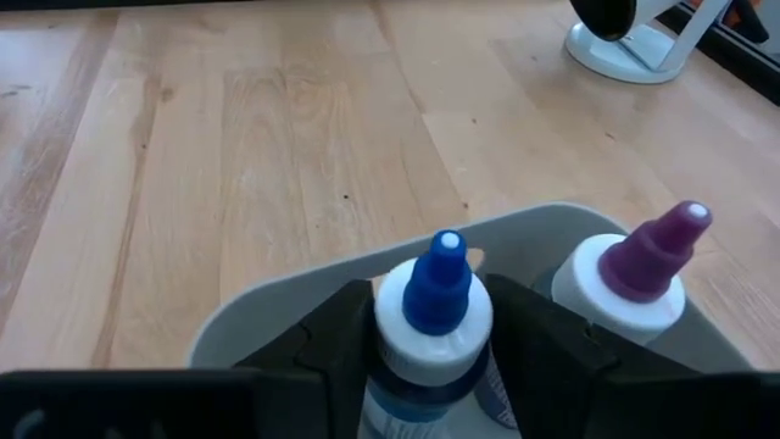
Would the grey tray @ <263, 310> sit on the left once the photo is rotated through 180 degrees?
no
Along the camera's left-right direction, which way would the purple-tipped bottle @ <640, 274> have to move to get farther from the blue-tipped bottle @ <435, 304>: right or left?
right
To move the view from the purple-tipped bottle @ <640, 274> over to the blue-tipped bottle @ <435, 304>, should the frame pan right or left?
left
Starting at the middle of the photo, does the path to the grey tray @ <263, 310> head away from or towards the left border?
towards
